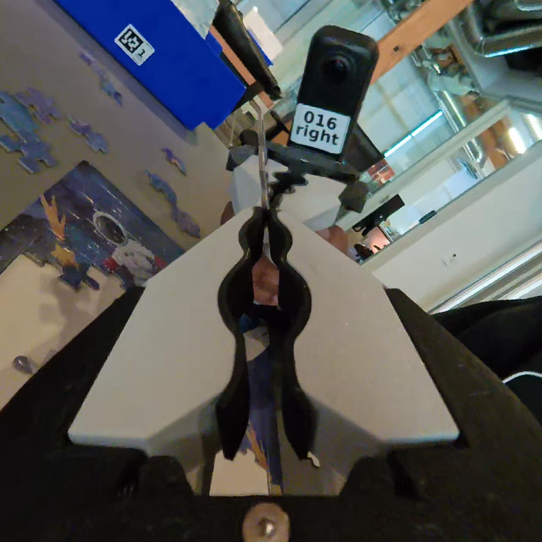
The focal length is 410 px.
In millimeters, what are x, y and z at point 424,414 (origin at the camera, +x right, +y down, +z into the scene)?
(25, 24, 69)

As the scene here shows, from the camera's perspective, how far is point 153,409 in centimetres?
7.0

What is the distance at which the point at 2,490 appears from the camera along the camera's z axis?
5.9cm

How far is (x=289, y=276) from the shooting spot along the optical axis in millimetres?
103

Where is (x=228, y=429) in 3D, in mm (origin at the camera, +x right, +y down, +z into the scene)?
(-8, 27, 73)

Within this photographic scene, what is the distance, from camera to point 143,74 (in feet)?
1.725

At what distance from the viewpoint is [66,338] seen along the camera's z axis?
195mm

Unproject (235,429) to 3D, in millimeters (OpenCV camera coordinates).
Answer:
(-6, 28, 74)

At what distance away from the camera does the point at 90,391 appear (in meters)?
0.073

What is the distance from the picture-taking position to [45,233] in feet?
0.733

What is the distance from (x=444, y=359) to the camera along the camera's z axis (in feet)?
0.259

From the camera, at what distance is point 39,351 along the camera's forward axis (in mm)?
179
